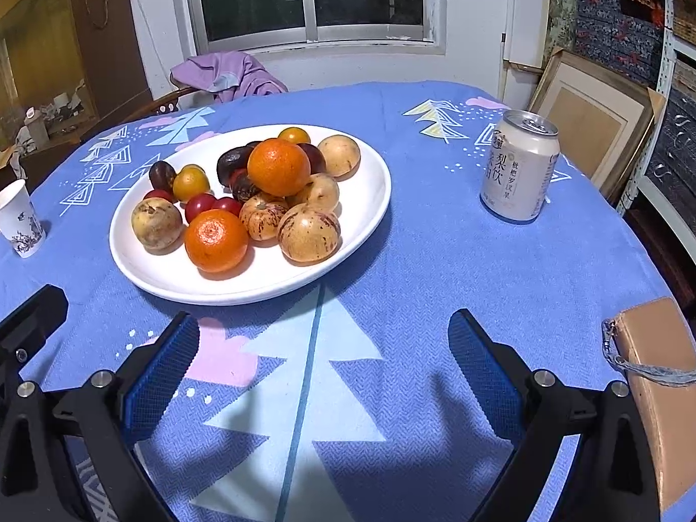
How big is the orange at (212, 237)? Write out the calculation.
Actual size ≈ 4.4 cm
Edge pixels: (197, 216), (234, 266)
Size in pixels = √((234 − 197)² + (266 − 216)²) = 62 px
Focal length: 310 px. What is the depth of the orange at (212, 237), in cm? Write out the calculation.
Depth = focal length × actual size ÷ size in pixels = 310 × 4.4 ÷ 62 = 22.0 cm
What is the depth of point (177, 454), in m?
0.13
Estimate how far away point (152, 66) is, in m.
1.19
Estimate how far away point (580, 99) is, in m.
0.83
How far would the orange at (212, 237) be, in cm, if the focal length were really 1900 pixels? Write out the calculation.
Depth = focal length × actual size ÷ size in pixels = 1900 × 4.4 ÷ 62 = 134.8 cm
